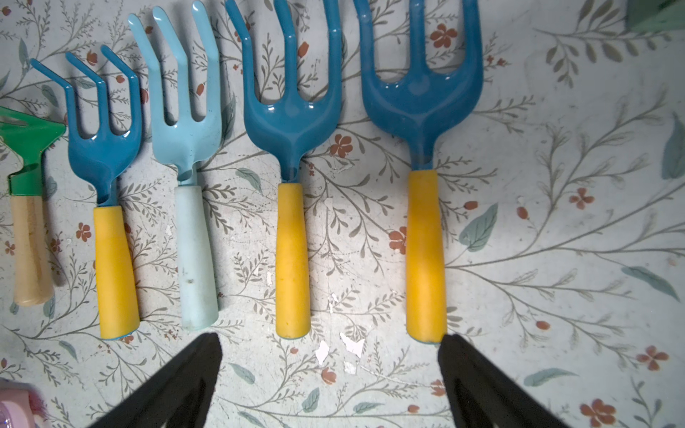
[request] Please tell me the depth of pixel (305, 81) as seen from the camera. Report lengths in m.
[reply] 0.176 m.
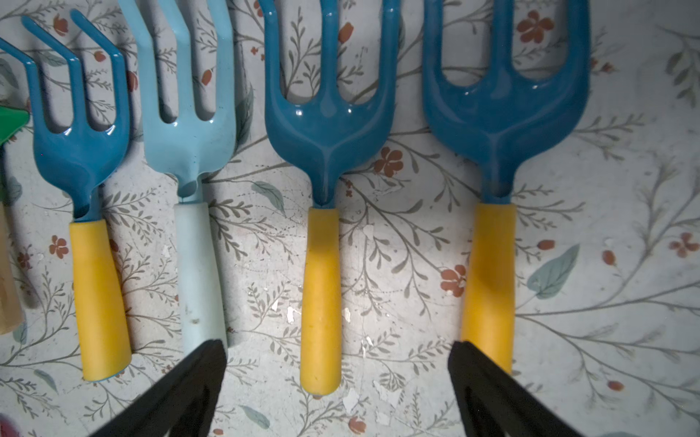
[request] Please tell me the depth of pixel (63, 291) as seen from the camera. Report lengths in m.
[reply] 0.191 m.
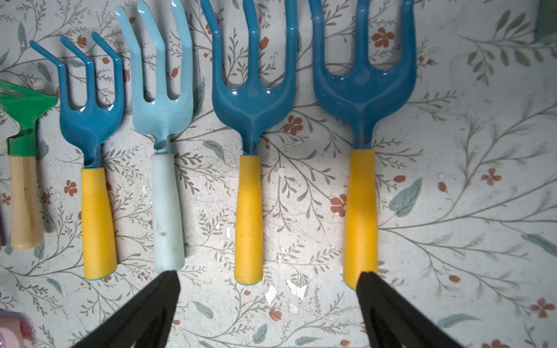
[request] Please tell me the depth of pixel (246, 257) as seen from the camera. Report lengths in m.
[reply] 0.165 m.
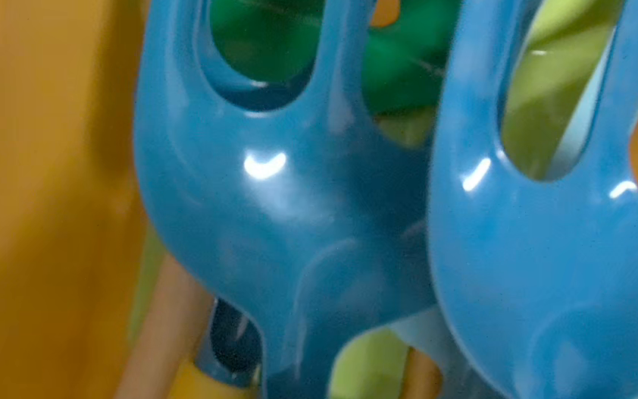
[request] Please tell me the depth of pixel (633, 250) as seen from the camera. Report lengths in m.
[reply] 0.099 m.
